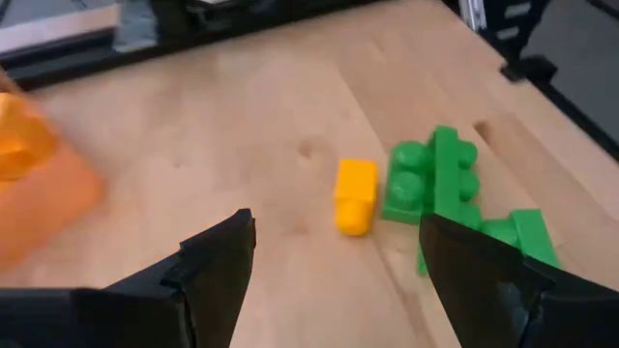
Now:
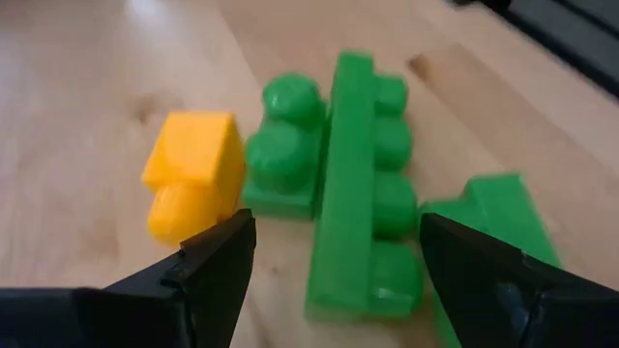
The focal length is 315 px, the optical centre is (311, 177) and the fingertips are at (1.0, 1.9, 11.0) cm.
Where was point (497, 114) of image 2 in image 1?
[534, 167]
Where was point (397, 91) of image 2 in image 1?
[471, 153]
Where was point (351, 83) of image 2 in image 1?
[445, 147]
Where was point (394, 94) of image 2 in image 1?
[469, 155]
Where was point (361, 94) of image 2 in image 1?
[451, 155]
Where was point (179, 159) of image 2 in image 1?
[355, 188]
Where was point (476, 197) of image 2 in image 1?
[515, 220]
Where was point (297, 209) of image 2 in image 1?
[414, 218]
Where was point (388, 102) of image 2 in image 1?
[466, 161]
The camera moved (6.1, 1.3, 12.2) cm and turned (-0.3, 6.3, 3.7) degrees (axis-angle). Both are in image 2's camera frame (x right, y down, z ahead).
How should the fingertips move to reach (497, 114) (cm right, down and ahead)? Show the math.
Match in image 1: (534, 167)
Lens distortion: small
Corrected for the turn = (534, 167) rotated by (0.3, -6.3, -3.7) degrees = (485, 154)
Disparity in y = 154 - 114 = 40 px
Pixels from centre = 154 - 177 = -23 px
Depth = (focal length · move down - pixels from centre · move ahead) / disparity = (315 · 1.3 - (-23) · 12.2) / 40 = (409.5 - (-280.6)) / 40 = 690.1 / 40 = 17.3 cm
Right of the camera = (x - centre x) · depth / focal length = (497 - 311) · 17.3 / 315 = 10.2 cm
Down from the camera = (y - centre y) · depth / focal length = (114 - 177) · 17.3 / 315 = -3.5 cm
From the fingertips = (right, down, depth) - fingertips = (10.2, -3.5, 17.3) - (1.0, 1.9, 11.0) = (9.2, -5.4, 6.3) cm
Is that point where the fingertips would close? no
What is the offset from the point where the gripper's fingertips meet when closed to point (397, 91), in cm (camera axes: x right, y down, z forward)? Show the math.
Match in image 1: (471, 153)
Lens distortion: small
Corrected for the turn = (471, 153) rotated by (0.3, -6.3, -3.7) degrees = (428, 144)
Disparity in y = 144 - 91 = 53 px
Pixels from centre = 144 - 177 = -33 px
Depth = (focal length · move down - pixels from centre · move ahead) / disparity = (315 · 1.3 - (-33) · 12.2) / 53 = (409.5 - (-402.6)) / 53 = 812.1 / 53 = 15.3 cm
Right of the camera = (x - centre x) · depth / focal length = (397 - 311) · 15.3 / 315 = 4.2 cm
Down from the camera = (y - centre y) · depth / focal length = (91 - 177) · 15.3 / 315 = -4.2 cm
From the fingertips = (right, down, depth) - fingertips = (4.2, -4.2, 15.3) - (1.0, 1.9, 11.0) = (3.2, -6.1, 4.3) cm
Is that point where the fingertips would close? no
